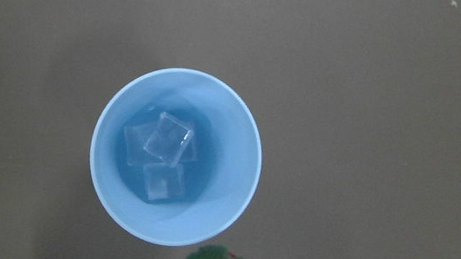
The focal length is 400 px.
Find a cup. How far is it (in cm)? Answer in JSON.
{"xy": [221, 182], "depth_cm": 21.8}
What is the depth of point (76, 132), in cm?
25.1
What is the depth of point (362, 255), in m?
0.268
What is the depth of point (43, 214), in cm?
24.0
